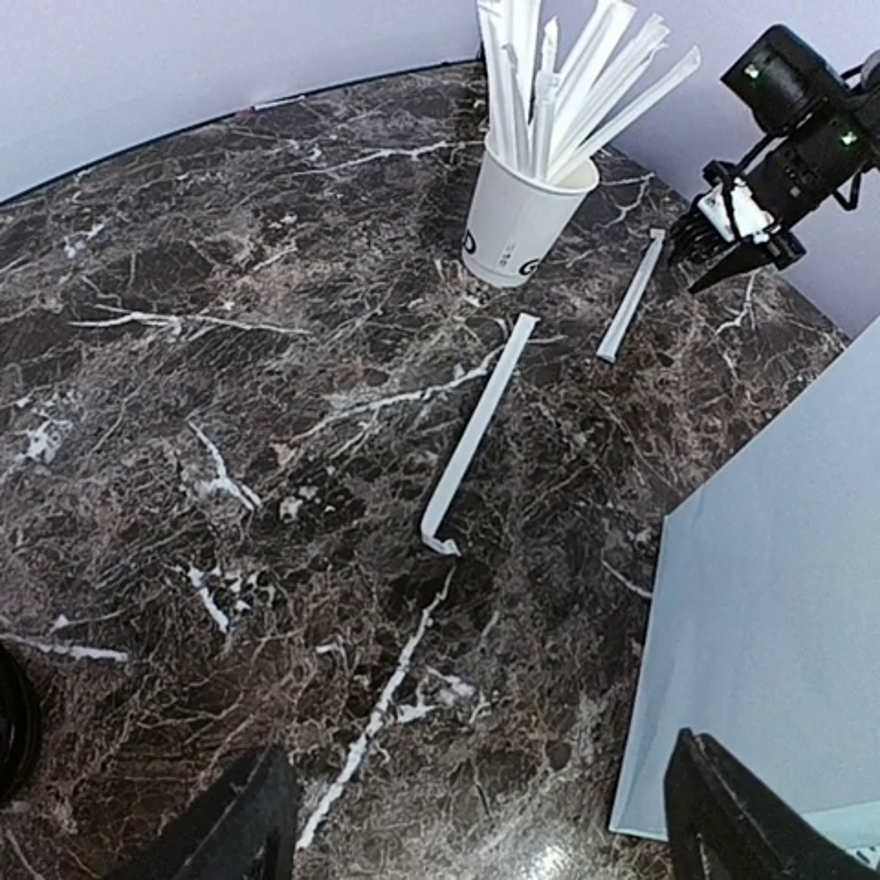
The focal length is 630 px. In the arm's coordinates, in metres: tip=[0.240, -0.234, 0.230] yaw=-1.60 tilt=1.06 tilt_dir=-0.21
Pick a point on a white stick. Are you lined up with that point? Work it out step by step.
White stick: pixel (527, 321)
Where the gripper would land if it went straight down: (342, 808)
Error right in the picture: about 0.105 m
Error up in the picture: about 0.335 m
Picture right, in the arm's axes = (cos(yaw), sin(yaw)) = (cos(-1.60), sin(-1.60)) = (-0.029, -1.000)
Picture up, in the arm's axes = (-sin(yaw), cos(yaw)) = (1.000, -0.029)
Move = error right * picture right + error up * picture up = 0.105 * (-0.029, -1.000) + 0.335 * (1.000, -0.029) = (0.332, -0.115) m
Goal = tip + move = (0.240, -0.234) + (0.332, -0.115) = (0.572, -0.349) m
Distance to move = sqrt(0.332^2 + (-0.115)^2) = 0.351 m
Lined up (within 0.02 m)? 0.351 >= 0.02, so no
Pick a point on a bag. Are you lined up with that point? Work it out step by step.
Bag: pixel (860, 605)
Where the gripper would land if it went straight down: (342, 808)
Error right in the picture: about 0.165 m
Error up in the picture: about 0.056 m
Picture right, in the arm's axes = (cos(yaw), sin(yaw)) = (cos(-1.60), sin(-1.60)) = (-0.029, -1.000)
Picture up, in the arm's axes = (-sin(yaw), cos(yaw)) = (1.000, -0.029)
Move = error right * picture right + error up * picture up = 0.165 * (-0.029, -1.000) + 0.056 * (1.000, -0.029) = (0.051, -0.167) m
Goal = tip + move = (0.240, -0.234) + (0.051, -0.167) = (0.291, -0.401) m
Distance to move = sqrt(0.051^2 + (-0.167)^2) = 0.175 m
Lined up (within 0.02 m)? 0.175 >= 0.02, so no
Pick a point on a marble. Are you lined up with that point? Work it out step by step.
Marble: pixel (193, 367)
Where the gripper would land if it went straight down: (342, 808)
Error right in the picture: about -0.120 m
Error up in the picture: about 0.247 m
Picture right, in the arm's axes = (cos(yaw), sin(yaw)) = (cos(-1.60), sin(-1.60)) = (-0.029, -1.000)
Picture up, in the arm's axes = (-sin(yaw), cos(yaw)) = (1.000, -0.029)
Move = error right * picture right + error up * picture up = -0.120 * (-0.029, -1.000) + 0.247 * (1.000, -0.029) = (0.250, 0.113) m
Goal = tip + move = (0.240, -0.234) + (0.250, 0.113) = (0.490, -0.121) m
Distance to move = sqrt(0.250^2 + 0.113^2) = 0.274 m
Lined up (within 0.02 m)? 0.274 >= 0.02, so no
